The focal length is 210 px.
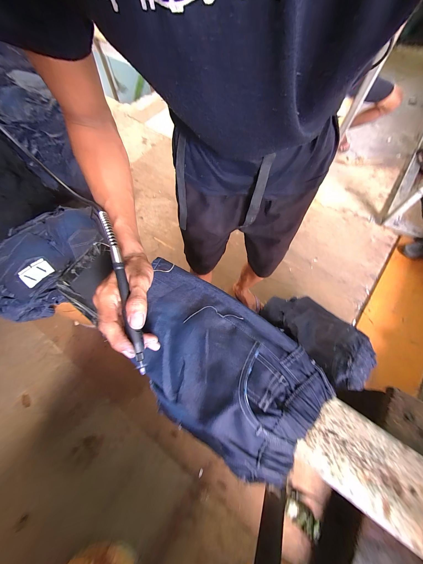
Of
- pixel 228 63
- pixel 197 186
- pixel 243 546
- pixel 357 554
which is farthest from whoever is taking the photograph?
pixel 243 546

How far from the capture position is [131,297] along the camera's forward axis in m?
0.26

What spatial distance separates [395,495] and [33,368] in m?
1.56

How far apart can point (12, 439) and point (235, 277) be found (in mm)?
1759

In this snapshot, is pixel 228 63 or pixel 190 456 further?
pixel 190 456

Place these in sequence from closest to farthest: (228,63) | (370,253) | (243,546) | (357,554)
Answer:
(228,63)
(357,554)
(243,546)
(370,253)

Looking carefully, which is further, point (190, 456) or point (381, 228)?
point (381, 228)

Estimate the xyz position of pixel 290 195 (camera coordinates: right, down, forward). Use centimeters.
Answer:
(18.6, -20.5, 48.6)

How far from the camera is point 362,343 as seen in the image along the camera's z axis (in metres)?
0.85

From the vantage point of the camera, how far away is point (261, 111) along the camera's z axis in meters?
0.23

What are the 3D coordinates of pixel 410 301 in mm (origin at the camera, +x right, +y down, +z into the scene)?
(1211, 117, 1254)

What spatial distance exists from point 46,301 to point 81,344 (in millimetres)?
731

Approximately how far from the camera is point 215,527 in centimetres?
87.7

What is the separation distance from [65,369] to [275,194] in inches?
56.56

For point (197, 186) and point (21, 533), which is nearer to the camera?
point (197, 186)

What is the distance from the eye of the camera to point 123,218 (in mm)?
330

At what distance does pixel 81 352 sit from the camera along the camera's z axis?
1.27m

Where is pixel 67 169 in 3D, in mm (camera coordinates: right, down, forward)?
(-999, -780, 1433)

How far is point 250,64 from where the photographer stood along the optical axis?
186 millimetres

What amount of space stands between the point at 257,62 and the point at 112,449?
4.577 ft

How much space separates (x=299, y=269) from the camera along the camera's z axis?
1.38 metres

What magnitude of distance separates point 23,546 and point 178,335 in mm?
1355

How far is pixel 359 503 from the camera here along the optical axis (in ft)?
0.81
